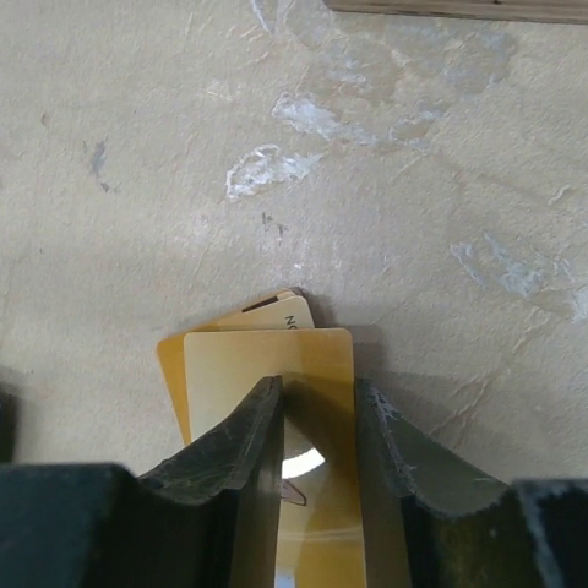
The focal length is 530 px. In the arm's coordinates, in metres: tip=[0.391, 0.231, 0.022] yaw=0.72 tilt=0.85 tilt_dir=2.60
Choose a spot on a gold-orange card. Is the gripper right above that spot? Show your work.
Gold-orange card: pixel (234, 355)
Spot straight below the gripper: (322, 395)
Gap right in the image ≈ -0.026 m
Gap up in the image ≈ 0.010 m
Image right, in the arm's axes = (cos(yaw), sin(yaw)) = (cos(0.72), sin(0.72)) = (0.752, 0.659)
Image up, in the arm's axes = (-sin(yaw), cos(yaw)) = (-0.659, 0.752)
Move = gap right × image right + gap up × image up = -0.026 × (0.752, 0.659) + 0.010 × (-0.659, 0.752) = (-0.026, -0.010) m
Target = tip + move = (0.391, 0.231) + (-0.026, -0.010) = (0.365, 0.221) m
Length of the move = √((-0.026)² + (-0.010)²) = 0.028 m
Lined up (within 0.02 m)? 0.028 ≥ 0.02, so no
